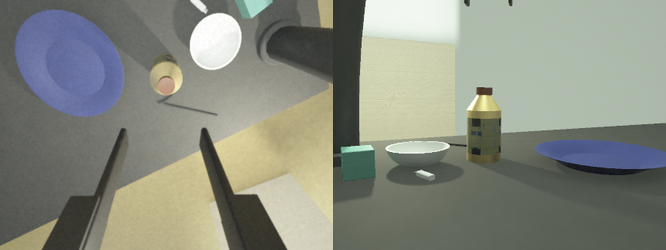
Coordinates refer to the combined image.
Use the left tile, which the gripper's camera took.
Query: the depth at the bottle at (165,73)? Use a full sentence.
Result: In camera coordinates, the bottle at (165,73) has a depth of 29.7 cm.
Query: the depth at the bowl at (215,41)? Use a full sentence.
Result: In camera coordinates, the bowl at (215,41) has a depth of 37.0 cm.
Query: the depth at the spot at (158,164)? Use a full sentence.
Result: In camera coordinates, the spot at (158,164) has a depth of 56.9 cm.
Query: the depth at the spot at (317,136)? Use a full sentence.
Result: In camera coordinates, the spot at (317,136) has a depth of 146.9 cm.
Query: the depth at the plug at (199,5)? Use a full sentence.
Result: In camera coordinates, the plug at (199,5) has a depth of 33.1 cm.
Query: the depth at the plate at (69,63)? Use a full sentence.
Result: In camera coordinates, the plate at (69,63) has a depth of 38.8 cm.
